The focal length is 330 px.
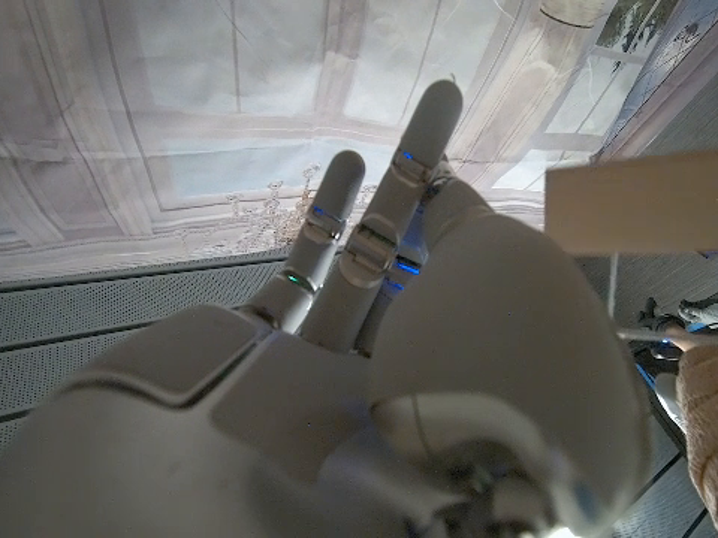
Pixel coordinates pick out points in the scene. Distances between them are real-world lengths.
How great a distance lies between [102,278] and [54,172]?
1.06m

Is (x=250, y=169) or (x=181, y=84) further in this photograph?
(x=250, y=169)

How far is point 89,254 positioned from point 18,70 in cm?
23.4

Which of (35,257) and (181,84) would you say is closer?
(181,84)

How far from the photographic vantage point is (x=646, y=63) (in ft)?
1.77

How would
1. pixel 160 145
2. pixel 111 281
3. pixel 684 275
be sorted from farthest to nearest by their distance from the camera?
pixel 684 275 > pixel 111 281 > pixel 160 145

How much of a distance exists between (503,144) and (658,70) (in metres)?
0.43

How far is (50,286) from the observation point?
3.964ft

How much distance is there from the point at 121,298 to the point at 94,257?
0.87 metres

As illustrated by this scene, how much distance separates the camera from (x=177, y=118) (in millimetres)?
368

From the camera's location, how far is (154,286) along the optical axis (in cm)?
128.7

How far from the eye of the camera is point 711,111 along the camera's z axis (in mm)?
1320

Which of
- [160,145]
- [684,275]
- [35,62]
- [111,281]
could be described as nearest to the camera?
[35,62]

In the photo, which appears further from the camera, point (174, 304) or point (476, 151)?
point (174, 304)

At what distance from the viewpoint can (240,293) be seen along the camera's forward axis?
135.1 centimetres

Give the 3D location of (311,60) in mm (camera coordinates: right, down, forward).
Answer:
(-45, -194, 348)

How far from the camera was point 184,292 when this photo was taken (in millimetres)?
1301

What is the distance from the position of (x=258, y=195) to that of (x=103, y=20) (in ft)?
0.74

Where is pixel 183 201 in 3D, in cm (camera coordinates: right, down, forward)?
(-22.7, -8.1, 46.2)

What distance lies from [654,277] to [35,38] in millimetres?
2187

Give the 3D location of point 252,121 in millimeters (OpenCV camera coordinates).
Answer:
(-117, -152, 391)

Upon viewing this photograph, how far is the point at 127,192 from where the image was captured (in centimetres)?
42.5

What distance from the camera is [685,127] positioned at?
1.40 m
